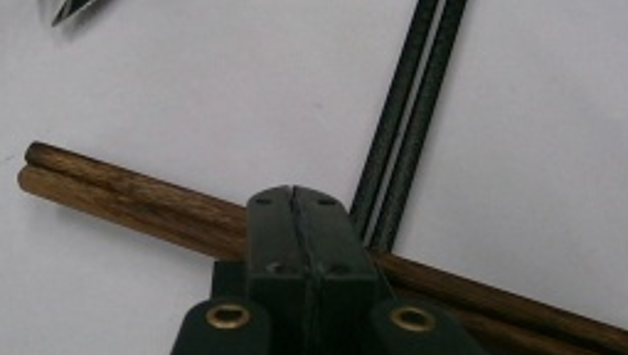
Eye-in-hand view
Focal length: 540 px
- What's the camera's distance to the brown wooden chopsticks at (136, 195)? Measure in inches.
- 4.9 in
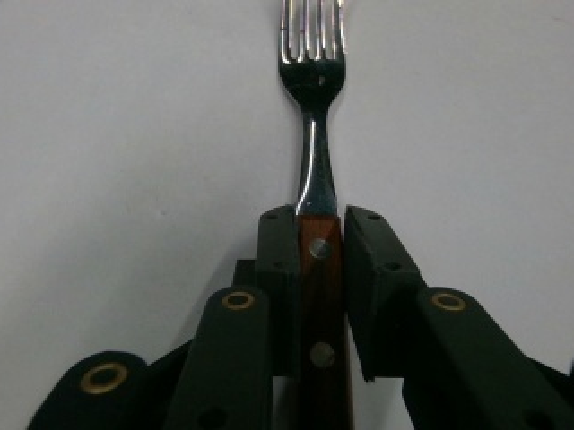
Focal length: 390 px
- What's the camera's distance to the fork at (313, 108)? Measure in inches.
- 5.0 in
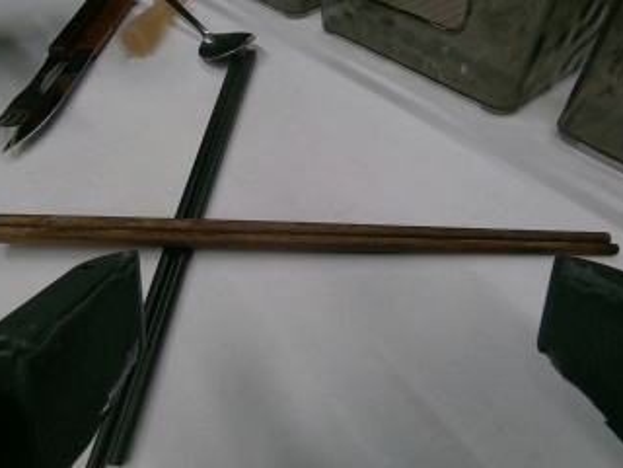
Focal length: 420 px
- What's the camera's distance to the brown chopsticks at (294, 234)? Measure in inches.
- 6.6 in
